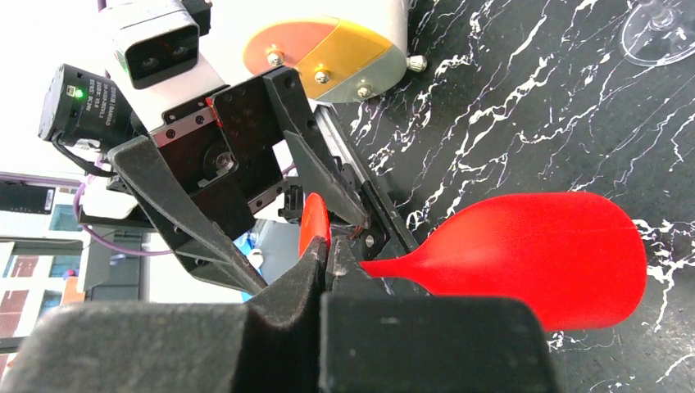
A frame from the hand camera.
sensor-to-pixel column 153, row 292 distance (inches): 92.5
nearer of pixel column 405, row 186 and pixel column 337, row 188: pixel column 337, row 188
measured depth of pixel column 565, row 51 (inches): 14.5
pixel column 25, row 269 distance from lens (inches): 100.6
